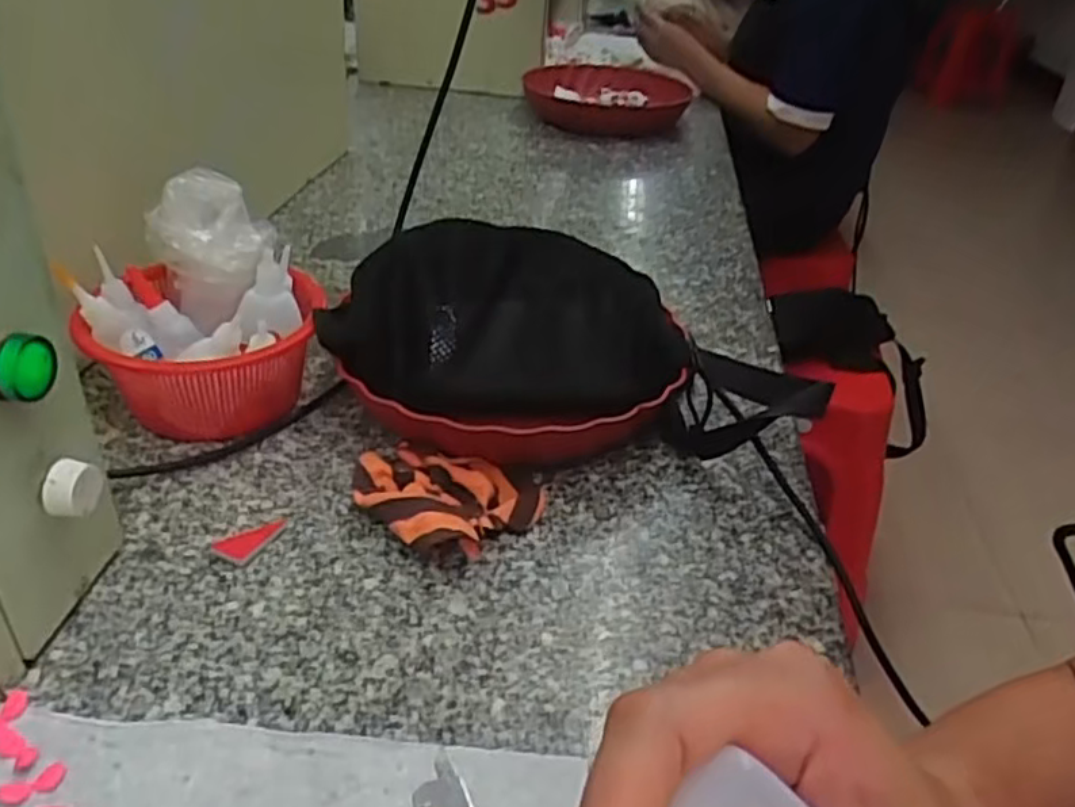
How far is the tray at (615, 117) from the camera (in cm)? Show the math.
Opposite edges: (522, 88), (693, 97)
True size ~ 24.5 cm
Apparent size = sqrt((693 - 522)**2 + (97 - 88)**2) = 171 px
Focal length ~ 850 px
Distance from the camera = focal length * true size / apparent size = 850 * 24.5 / 171 = 121.8 cm
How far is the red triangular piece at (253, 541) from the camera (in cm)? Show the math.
Opposite edges: (211, 549), (286, 521)
True size ~ 4.5 cm
Apparent size = sqrt((286 - 211)**2 + (549 - 521)**2) = 80 px
Distance from the camera = focal length * true size / apparent size = 850 * 4.5 / 80 = 47.8 cm
